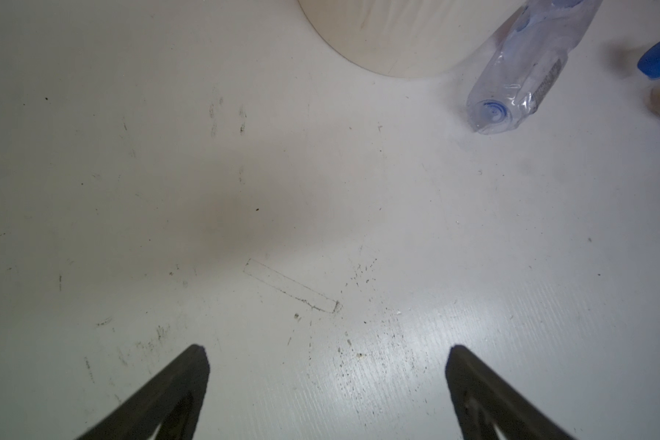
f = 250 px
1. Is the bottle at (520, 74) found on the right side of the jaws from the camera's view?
Yes
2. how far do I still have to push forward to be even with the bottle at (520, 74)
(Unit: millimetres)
167
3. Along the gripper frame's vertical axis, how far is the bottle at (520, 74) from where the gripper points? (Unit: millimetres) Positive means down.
-96
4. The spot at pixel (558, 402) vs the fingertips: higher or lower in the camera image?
Lower
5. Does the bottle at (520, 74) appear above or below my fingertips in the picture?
Above
